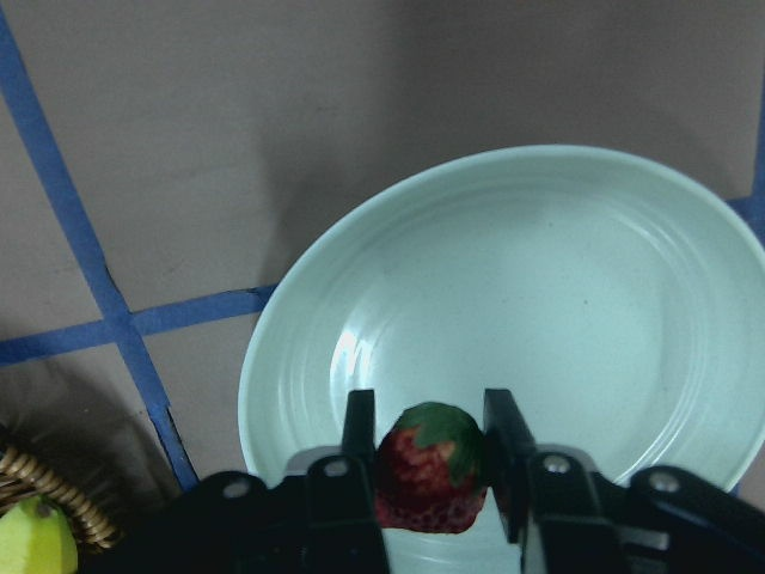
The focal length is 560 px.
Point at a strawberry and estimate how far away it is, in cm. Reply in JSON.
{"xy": [428, 460], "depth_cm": 13.0}
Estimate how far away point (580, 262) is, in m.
0.200
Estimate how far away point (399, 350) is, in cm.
20.8
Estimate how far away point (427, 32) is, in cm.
17.0
